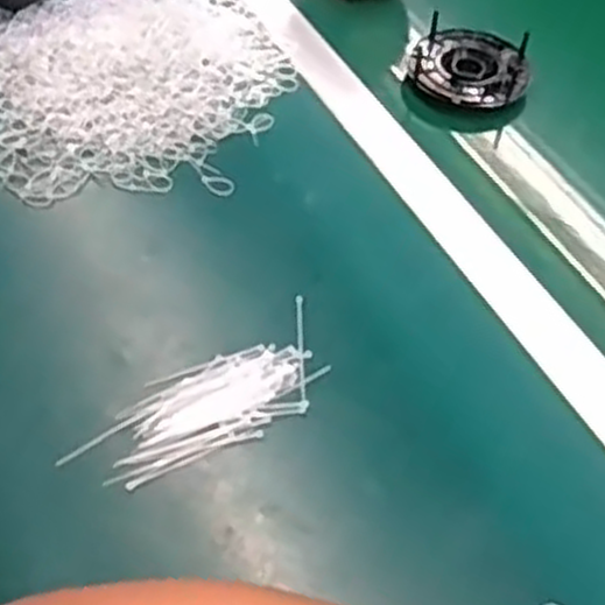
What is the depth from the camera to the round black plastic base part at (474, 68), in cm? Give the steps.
Edges: (408, 54), (529, 82)
Actual span across the line of sight ≈ 10.3 cm
Span in pixels = √((529 - 408)² + (82 - 54)²) = 124 px
Focal length ≈ 930 px
Depth = focal length × actual span / span in pixels = 930 × 10.3 / 124 = 77.2 cm
